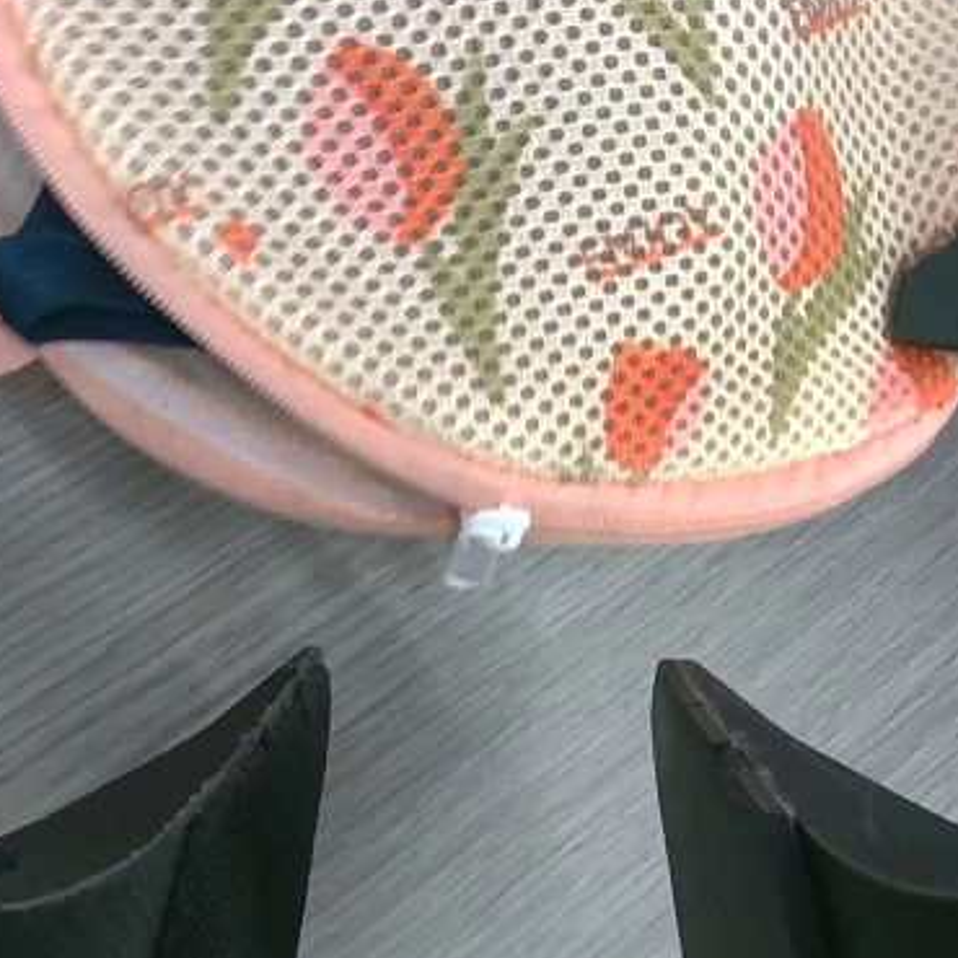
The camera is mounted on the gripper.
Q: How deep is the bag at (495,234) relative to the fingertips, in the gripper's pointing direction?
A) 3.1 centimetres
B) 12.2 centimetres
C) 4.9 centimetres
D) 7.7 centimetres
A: C
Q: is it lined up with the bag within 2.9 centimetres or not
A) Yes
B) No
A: B
